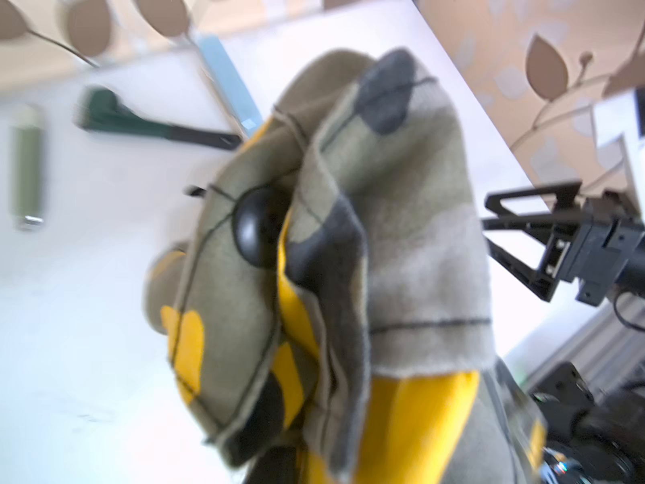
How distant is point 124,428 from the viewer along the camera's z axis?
30.2 cm

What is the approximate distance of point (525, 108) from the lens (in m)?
0.567

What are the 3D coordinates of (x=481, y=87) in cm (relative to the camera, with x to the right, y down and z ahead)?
(34.1, -31.2, 60.2)

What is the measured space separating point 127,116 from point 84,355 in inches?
11.94

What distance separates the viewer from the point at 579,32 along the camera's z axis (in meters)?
0.459

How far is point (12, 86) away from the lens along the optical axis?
37.1cm

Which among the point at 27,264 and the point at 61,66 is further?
the point at 61,66

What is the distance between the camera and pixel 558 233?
0.221 meters

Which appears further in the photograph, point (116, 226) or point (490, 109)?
point (490, 109)

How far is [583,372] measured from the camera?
0.460 m

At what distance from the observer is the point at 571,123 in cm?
52.7

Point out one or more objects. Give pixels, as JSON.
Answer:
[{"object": "black button", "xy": [257, 226]}]

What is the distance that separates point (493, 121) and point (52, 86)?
795mm

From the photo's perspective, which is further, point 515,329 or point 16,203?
point 515,329

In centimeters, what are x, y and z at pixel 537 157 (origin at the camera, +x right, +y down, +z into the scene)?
(44.3, -16.4, 58.2)

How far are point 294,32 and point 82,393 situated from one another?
611 mm

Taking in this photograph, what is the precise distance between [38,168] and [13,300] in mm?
161

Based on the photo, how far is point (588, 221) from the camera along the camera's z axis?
0.206 metres
